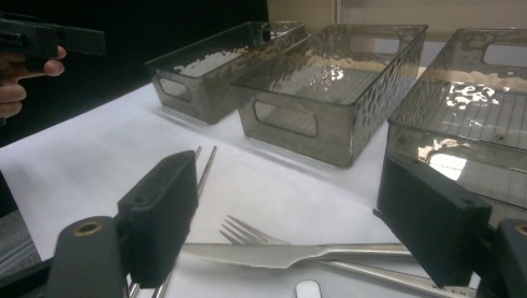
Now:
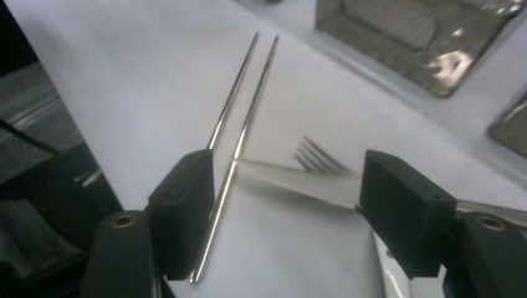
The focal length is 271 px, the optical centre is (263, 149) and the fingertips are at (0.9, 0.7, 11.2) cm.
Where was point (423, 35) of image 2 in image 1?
[311, 126]
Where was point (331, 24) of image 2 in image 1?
[255, 131]
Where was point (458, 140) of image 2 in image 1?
[360, 198]
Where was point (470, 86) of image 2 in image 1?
[365, 156]
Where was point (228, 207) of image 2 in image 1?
[168, 291]
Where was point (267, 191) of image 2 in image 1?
[204, 271]
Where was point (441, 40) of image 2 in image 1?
[323, 127]
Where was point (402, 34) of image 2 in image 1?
[299, 128]
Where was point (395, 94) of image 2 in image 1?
[309, 172]
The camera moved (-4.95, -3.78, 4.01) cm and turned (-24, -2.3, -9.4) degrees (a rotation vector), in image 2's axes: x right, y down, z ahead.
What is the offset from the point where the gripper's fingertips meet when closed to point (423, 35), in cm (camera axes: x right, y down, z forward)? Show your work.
In image 1: (311, 126)
Lens distortion: small
With the camera's turn undone = (311, 126) rotated by (24, 2.3, 9.4) degrees = (343, 11)
Disparity in x = 343 - 423 = -80 px
Pixels from centre = 343 - 263 = 80 px
Depth = (focal length * move right - pixels from centre * move ahead) / disparity = (271 * (-4.95) - 80 * 4.01) / (-80) = (-1341.45 - 320.8) / (-80) = -1662.25 / (-80) = 20.8 cm
Right of the camera = (x - centre x) * depth / focal length = (423 - 263) * 20.8 / 271 = 12.3 cm
Down from the camera = (y - centre y) * depth / focal length = (35 - 149) * 20.8 / 271 = -8.7 cm
Offset = (right, down, depth) - fingertips = (12.3, -8.7, 20.8) - (0.9, 0.7, 11.2) = (11.4, -9.4, 9.6) cm
If I closed now, would that point be between the fingertips? no
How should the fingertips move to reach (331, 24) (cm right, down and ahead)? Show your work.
In image 1: (255, 131)
Lens distortion: small
With the camera's turn undone = (255, 131) rotated by (24, 2.3, 9.4) degrees = (279, 6)
Disparity in x = 279 - 331 = -52 px
Pixels from centre = 279 - 263 = 16 px
Depth = (focal length * move right - pixels from centre * move ahead) / disparity = (271 * (-4.95) - 16 * 4.01) / (-52) = (-1341.45 - 64.16) / (-52) = -1405.61 / (-52) = 27.0 cm
Right of the camera = (x - centre x) * depth / focal length = (331 - 263) * 27.0 / 271 = 6.8 cm
Down from the camera = (y - centre y) * depth / focal length = (24 - 149) * 27.0 / 271 = -12.5 cm
Offset = (right, down, depth) - fingertips = (6.8, -12.5, 27.0) - (0.9, 0.7, 11.2) = (5.9, -13.2, 15.8) cm
If I closed now, would that point be between the fingertips? no
